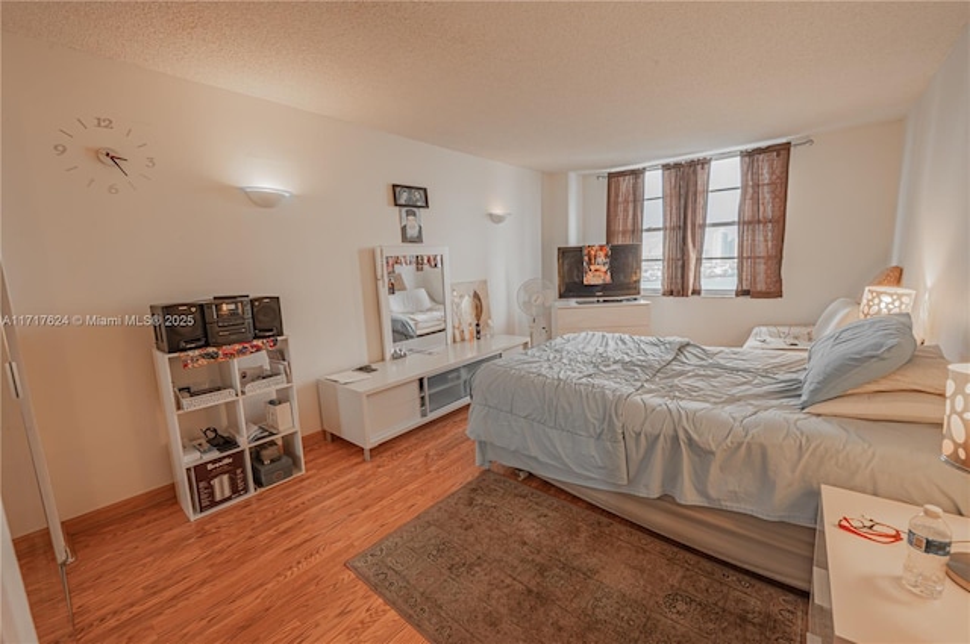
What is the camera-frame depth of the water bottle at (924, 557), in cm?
99.7
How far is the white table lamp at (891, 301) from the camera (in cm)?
283.2
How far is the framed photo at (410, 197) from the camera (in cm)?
376.6
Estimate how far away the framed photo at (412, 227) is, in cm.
384.4
